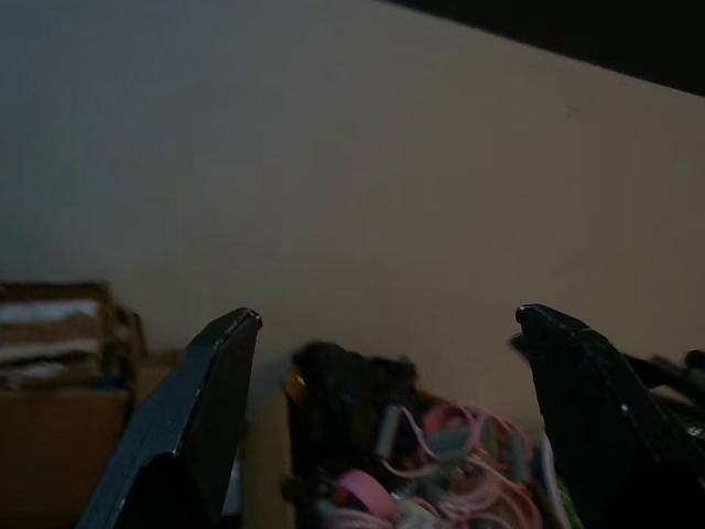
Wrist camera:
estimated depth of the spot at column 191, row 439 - 7 centimeters
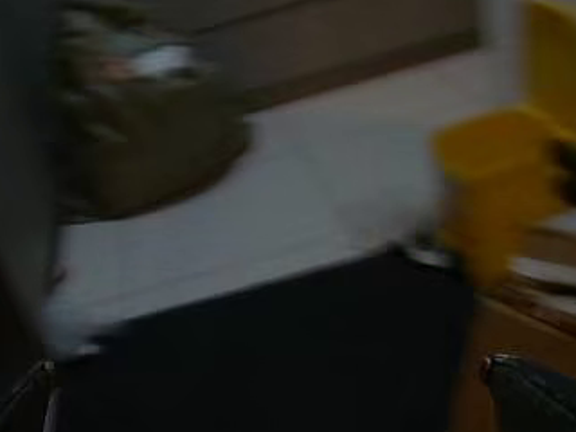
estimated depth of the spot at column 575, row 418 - 9 centimeters
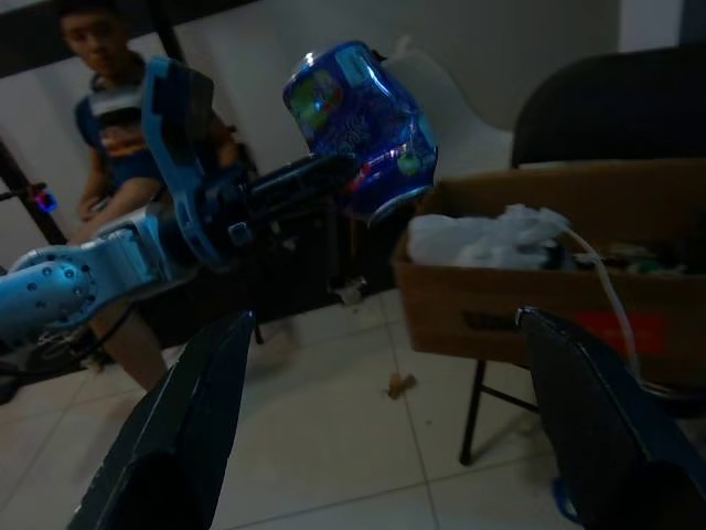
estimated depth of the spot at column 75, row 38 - 114 centimeters
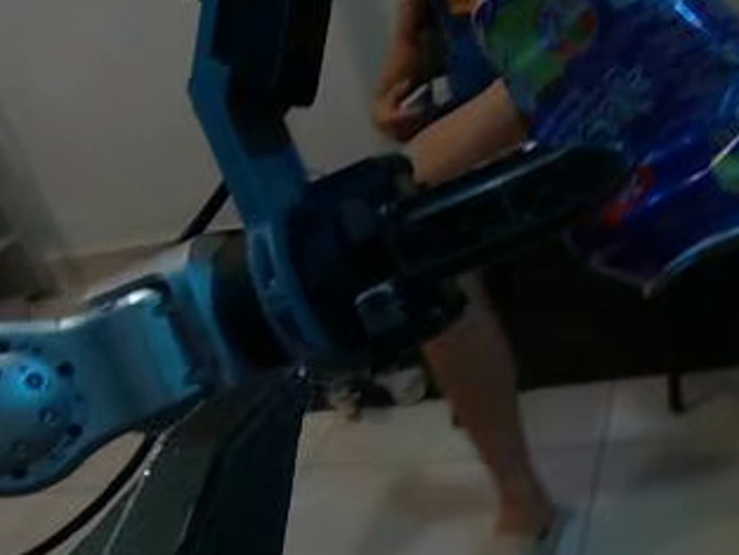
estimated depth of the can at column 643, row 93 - 27 centimeters
